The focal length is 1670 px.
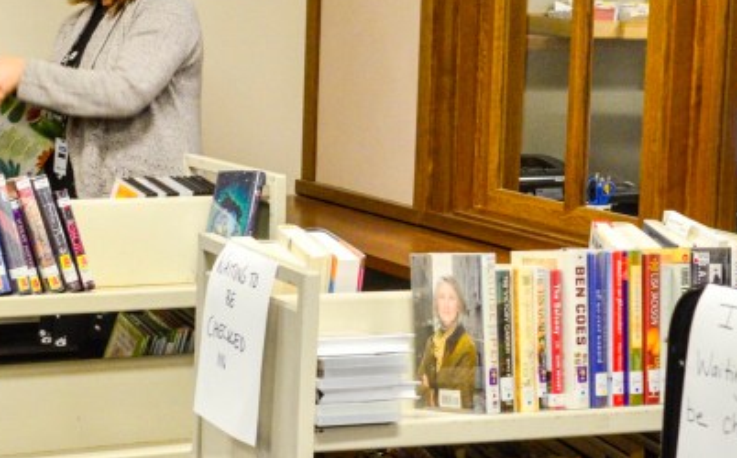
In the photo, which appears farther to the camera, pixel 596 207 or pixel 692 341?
pixel 596 207

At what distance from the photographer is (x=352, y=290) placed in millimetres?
2571

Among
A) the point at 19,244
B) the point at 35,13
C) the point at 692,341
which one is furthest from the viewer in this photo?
the point at 35,13

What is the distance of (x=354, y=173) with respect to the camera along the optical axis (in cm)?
481

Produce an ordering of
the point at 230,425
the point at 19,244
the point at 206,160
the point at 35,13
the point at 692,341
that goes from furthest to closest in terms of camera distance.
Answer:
the point at 35,13
the point at 206,160
the point at 19,244
the point at 230,425
the point at 692,341

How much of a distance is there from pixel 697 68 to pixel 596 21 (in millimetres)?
356

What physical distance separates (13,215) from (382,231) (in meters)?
1.49

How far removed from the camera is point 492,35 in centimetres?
422

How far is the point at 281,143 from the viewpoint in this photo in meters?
5.04

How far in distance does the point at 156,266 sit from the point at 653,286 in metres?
1.11

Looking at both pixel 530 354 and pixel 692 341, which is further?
pixel 530 354

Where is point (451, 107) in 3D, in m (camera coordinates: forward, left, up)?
(4.37, -0.22, 0.32)

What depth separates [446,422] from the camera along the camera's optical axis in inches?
96.2

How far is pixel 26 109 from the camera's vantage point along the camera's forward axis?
3.77 m

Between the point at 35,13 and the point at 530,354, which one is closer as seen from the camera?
the point at 530,354

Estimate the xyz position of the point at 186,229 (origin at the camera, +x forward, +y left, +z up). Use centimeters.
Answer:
(328, 35, 0)

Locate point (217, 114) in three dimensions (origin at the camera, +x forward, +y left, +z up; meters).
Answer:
(4.96, 0.45, 0.34)

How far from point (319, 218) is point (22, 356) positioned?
1561 mm

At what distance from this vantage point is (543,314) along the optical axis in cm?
251

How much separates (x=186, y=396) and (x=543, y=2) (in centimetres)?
140

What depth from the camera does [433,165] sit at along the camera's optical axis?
14.4 feet

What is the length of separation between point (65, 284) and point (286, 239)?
63cm

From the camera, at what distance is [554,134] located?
399cm
